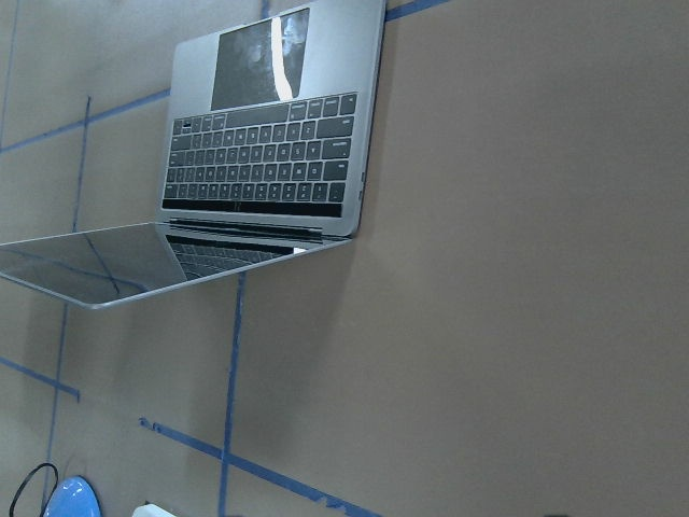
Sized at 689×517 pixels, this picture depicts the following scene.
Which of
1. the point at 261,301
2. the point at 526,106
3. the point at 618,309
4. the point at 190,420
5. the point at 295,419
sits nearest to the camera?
the point at 618,309

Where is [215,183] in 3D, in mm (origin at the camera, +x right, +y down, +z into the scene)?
(-138, -77, 527)

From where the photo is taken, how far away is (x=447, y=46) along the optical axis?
1.222ft

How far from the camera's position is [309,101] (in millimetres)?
449

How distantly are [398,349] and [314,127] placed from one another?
0.681 feet

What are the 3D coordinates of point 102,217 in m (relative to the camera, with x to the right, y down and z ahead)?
(-0.341, -0.056, 0.698)

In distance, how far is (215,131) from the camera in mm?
536

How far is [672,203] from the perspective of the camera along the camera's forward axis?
0.893ft

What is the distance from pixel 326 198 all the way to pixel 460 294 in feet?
0.47

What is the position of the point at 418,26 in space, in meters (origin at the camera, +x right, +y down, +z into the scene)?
(0.057, -0.181, 0.391)

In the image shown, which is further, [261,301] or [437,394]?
[261,301]

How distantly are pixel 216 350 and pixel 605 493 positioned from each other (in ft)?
1.19

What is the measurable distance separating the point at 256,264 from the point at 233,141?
23.1 cm

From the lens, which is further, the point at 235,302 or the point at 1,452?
the point at 1,452

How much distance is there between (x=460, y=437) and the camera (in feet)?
1.10

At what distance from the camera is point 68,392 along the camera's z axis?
709mm

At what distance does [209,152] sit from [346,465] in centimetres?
34.7

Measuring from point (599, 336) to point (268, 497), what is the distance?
0.31 meters

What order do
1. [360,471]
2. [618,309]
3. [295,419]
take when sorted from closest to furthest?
[618,309], [360,471], [295,419]

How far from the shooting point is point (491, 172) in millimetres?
340

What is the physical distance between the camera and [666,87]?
0.28m

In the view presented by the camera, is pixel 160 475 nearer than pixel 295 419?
No

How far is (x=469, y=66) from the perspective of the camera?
14.12 inches
